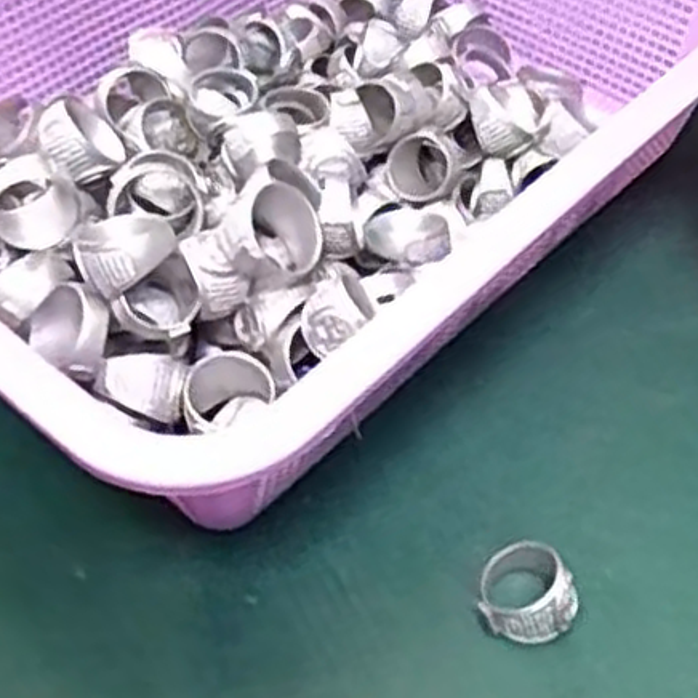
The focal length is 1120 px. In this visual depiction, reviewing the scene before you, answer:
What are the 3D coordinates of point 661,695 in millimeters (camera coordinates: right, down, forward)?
(81, 90, 302)

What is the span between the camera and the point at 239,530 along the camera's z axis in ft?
1.081

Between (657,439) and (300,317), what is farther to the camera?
(657,439)

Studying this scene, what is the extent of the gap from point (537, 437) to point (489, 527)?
0.037 meters

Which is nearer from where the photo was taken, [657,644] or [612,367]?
[657,644]

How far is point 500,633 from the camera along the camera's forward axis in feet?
1.018

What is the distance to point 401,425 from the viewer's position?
353 millimetres

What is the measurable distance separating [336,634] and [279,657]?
0.055 feet

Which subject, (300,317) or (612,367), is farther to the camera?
(612,367)

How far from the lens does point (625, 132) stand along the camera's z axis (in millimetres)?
326

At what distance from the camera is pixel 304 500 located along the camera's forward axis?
0.336 metres

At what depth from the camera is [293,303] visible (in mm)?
315

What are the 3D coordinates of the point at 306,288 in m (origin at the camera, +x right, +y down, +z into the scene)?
(-0.012, -0.017, 0.314)

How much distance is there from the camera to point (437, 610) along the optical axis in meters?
0.317

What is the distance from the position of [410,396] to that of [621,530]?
7.5 centimetres

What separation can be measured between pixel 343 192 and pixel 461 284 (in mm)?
72

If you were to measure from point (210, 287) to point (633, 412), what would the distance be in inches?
5.72

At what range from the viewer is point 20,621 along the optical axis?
1.037ft

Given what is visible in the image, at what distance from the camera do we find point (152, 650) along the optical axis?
0.311 m

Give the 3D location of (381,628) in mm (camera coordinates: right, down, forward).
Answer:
(9, 76, 313)
